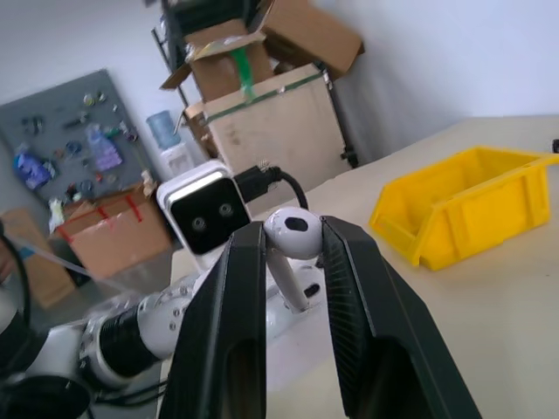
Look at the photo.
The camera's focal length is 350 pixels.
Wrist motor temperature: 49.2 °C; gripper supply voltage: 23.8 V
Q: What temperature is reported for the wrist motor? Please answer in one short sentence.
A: The reported wrist motor temperature is 49.2 °C.
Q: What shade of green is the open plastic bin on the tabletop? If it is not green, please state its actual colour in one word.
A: Yellow
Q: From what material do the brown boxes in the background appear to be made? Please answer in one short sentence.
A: The brown boxes appear to be made of cardboard.
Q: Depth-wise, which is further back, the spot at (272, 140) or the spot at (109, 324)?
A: The spot at (272, 140).
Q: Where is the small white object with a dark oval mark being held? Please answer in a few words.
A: Between the two black gripper fingers
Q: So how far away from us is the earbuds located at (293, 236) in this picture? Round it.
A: 10cm.
